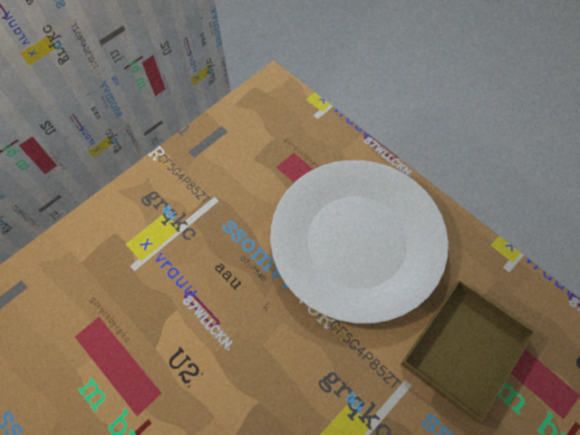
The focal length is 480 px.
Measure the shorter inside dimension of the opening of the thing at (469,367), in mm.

109

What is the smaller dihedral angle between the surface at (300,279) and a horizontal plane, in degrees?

23

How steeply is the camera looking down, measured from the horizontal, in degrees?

65

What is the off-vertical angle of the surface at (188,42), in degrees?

0

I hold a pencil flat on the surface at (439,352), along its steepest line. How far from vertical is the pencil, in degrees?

90

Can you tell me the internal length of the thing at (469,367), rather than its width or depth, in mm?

135

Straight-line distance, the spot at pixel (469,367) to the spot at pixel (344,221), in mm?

260

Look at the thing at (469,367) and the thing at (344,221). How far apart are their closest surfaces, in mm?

20

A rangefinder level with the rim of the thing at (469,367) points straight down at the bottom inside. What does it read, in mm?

20

